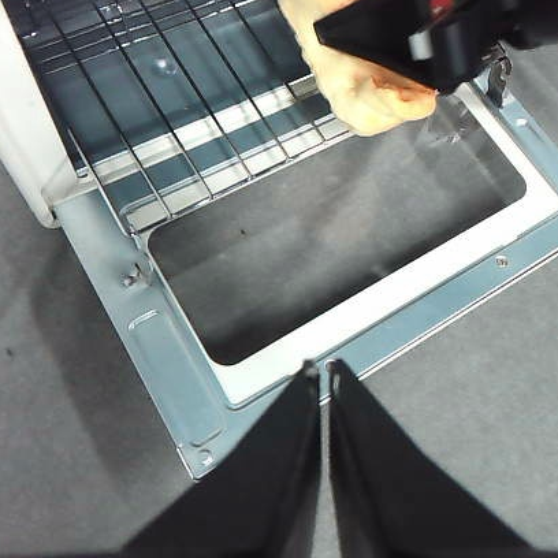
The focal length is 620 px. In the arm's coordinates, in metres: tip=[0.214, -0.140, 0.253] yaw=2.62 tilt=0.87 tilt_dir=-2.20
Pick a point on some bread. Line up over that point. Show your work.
Bread: pixel (337, 4)
Going straight down, the gripper lands at: (275, 486)
Offset right in the image ≈ 0.017 m
Offset up in the image ≈ 0.211 m
Image right, in the arm's axes = (cos(yaw), sin(yaw)) = (cos(2.62), sin(2.62)) = (-0.867, 0.498)
Image up, in the arm's axes = (-sin(yaw), cos(yaw)) = (-0.498, -0.867)
Move = offset right · image right + offset up · image up = 0.017 · (-0.867, 0.498) + 0.211 · (-0.498, -0.867) = (-0.120, -0.174) m
Target = tip + move = (0.214, -0.140) + (-0.120, -0.174) = (0.094, -0.314) m
Distance to move = √((-0.120)² + (-0.174)²) = 0.211 m
Already lined up (within 0.02 m)? 0.211 ≥ 0.02, so no
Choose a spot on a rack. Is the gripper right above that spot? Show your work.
Rack: pixel (167, 66)
Going straight down, the gripper lands at: (275, 486)
Offset right in the image ≈ -0.079 m
Offset up in the image ≈ 0.246 m
Image right, in the arm's axes = (cos(yaw), sin(yaw)) = (cos(2.62), sin(2.62)) = (-0.867, 0.498)
Image up, in the arm's axes = (-sin(yaw), cos(yaw)) = (-0.498, -0.867)
Move = offset right · image right + offset up · image up = -0.079 · (-0.867, 0.498) + 0.246 · (-0.498, -0.867) = (-0.054, -0.253) m
Target = tip + move = (0.214, -0.140) + (-0.054, -0.253) = (0.160, -0.393) m
Distance to move = √((-0.054)² + (-0.253)²) = 0.259 m
Lined up (within 0.02 m)? 0.259 ≥ 0.02, so no
